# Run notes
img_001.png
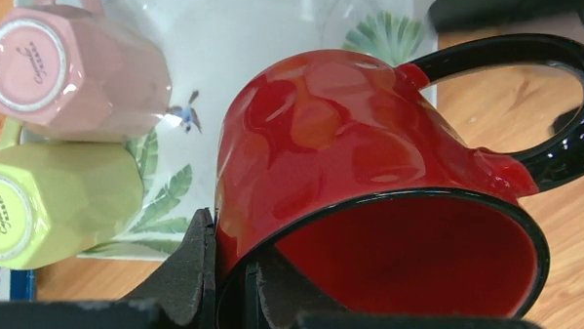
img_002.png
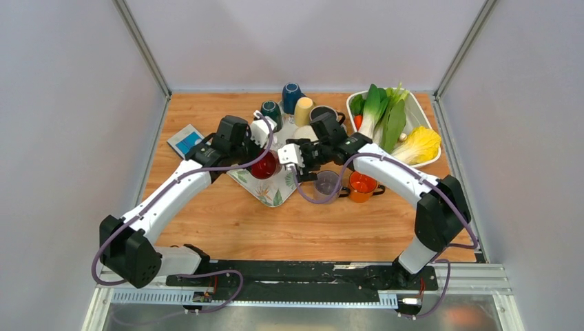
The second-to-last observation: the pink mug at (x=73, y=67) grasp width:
113 mm.
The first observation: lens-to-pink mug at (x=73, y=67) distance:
214 mm.
